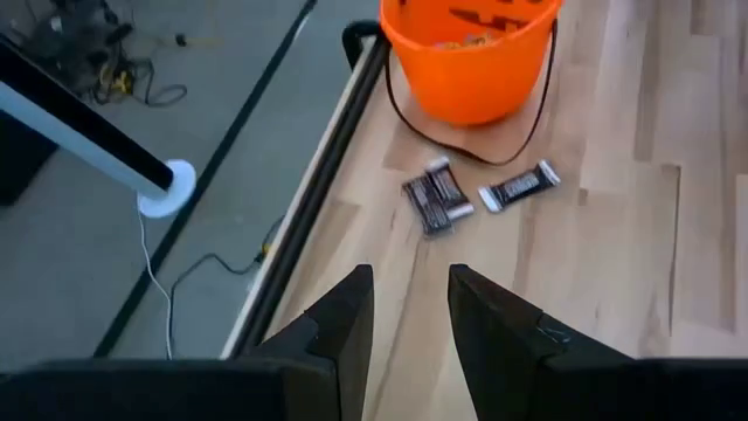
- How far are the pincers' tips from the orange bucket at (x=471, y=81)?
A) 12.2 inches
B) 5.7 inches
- A
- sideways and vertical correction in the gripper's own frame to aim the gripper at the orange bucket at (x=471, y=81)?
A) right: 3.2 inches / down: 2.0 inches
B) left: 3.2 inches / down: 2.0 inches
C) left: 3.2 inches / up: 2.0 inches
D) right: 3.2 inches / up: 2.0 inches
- D
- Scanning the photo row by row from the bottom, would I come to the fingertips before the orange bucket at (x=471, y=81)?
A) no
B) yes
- B
